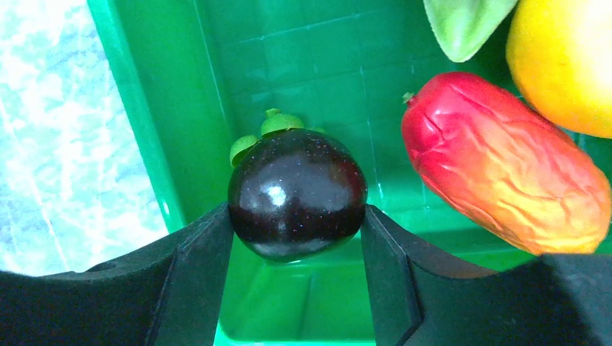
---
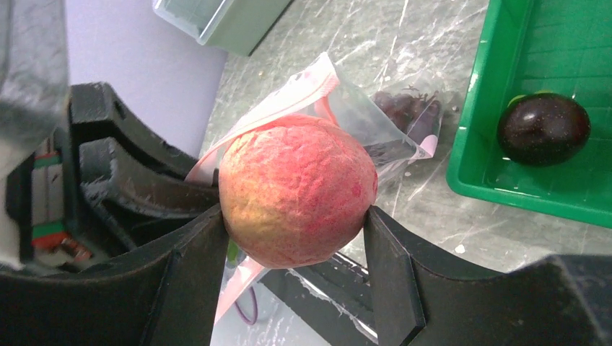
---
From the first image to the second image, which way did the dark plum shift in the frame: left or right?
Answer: Right.
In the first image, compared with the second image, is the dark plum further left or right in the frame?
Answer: Left.
